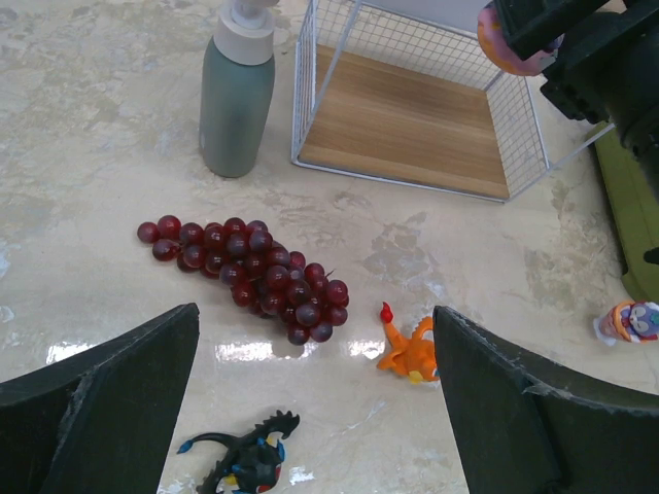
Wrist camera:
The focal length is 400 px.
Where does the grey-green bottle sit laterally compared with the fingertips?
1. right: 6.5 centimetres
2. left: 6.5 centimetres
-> 2.
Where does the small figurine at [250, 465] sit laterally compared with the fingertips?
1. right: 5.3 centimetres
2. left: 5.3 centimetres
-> 2.
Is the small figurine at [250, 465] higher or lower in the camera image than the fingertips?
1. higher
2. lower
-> 2.
